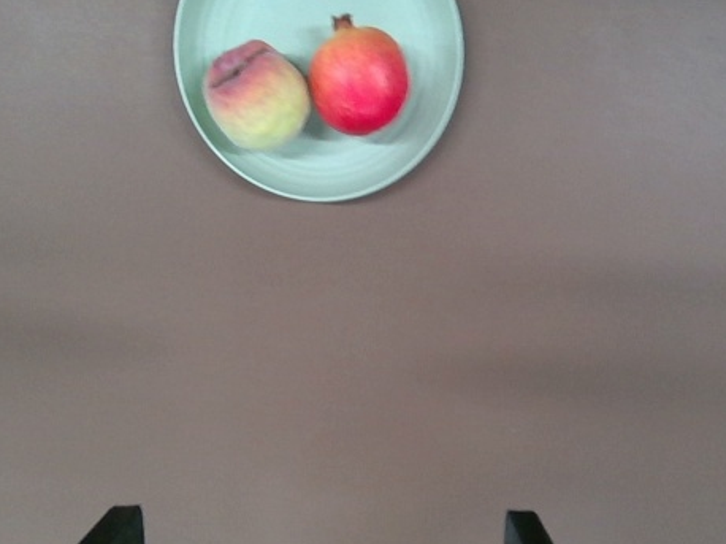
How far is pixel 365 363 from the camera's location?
0.55 meters

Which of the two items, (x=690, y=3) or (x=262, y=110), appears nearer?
(x=262, y=110)

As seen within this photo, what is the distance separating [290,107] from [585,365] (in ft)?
1.10

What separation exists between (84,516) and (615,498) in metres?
0.52

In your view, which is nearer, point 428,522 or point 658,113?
point 658,113

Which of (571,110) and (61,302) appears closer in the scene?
(571,110)

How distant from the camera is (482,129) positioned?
0.51 meters

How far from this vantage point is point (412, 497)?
1.878ft

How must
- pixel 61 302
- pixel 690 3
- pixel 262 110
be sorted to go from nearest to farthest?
pixel 262 110, pixel 690 3, pixel 61 302

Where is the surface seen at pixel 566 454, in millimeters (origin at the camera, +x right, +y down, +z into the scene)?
(189, 169, 557)

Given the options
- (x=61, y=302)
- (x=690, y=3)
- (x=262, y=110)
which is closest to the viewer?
(x=262, y=110)

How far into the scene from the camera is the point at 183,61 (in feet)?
1.62

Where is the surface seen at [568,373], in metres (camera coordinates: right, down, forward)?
(0.183, 0.091, 0.541)

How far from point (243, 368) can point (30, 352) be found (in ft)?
0.65

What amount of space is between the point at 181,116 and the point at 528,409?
39.6 centimetres

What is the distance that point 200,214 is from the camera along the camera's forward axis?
0.53m

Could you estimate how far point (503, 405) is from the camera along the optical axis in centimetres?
55.0

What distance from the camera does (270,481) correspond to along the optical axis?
576mm

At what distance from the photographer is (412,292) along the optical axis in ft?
1.75

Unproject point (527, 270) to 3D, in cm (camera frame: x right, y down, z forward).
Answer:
(14.1, -0.1, 52.6)

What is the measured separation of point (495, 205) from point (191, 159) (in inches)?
10.21

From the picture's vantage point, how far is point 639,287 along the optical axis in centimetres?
52.5

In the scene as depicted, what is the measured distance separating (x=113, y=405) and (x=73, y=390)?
3.9cm
